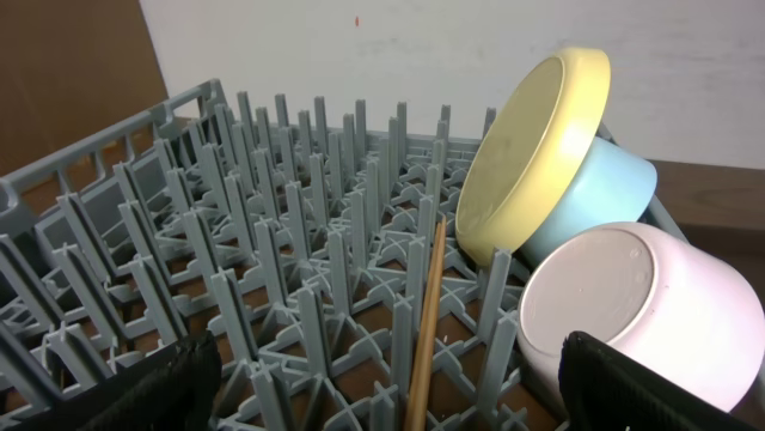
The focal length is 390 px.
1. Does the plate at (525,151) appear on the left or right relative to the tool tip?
right
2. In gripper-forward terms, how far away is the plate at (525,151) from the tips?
about 17.6 centimeters
